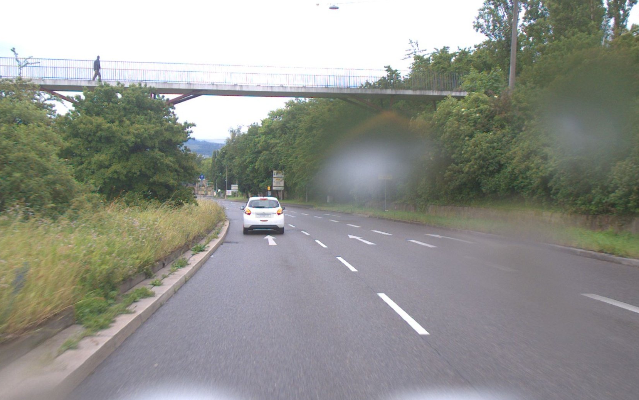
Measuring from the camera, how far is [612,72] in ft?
77.7

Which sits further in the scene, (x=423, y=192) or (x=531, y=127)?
(x=423, y=192)

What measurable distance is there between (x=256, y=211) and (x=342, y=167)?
46.4m

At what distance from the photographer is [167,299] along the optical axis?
29.6 ft

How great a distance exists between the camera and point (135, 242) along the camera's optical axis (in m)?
10.0

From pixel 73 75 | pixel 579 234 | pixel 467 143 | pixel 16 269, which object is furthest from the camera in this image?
pixel 73 75

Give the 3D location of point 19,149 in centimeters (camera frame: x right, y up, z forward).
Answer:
(-561, 90, 1155)

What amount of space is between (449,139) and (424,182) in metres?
8.11

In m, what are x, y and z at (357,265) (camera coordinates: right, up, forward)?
(0.87, -1.42, 14.12)

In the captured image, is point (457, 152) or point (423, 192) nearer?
point (457, 152)

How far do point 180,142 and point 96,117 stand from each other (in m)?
2.91

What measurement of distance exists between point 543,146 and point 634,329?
17.5m

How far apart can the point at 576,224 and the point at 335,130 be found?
49.6m

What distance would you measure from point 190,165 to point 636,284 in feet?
52.7

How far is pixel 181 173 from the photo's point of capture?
920 inches

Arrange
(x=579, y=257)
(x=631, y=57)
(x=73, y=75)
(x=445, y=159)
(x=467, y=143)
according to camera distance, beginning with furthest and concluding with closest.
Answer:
(x=73, y=75) > (x=445, y=159) > (x=467, y=143) > (x=631, y=57) > (x=579, y=257)

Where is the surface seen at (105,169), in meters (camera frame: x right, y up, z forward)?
(-7.02, 0.94, 20.29)

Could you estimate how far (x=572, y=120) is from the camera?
25.0 m

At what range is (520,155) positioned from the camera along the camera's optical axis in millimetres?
25360

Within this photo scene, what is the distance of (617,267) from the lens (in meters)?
13.7

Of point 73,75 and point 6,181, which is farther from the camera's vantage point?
point 73,75

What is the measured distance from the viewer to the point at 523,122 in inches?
1150

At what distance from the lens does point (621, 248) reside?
15188mm
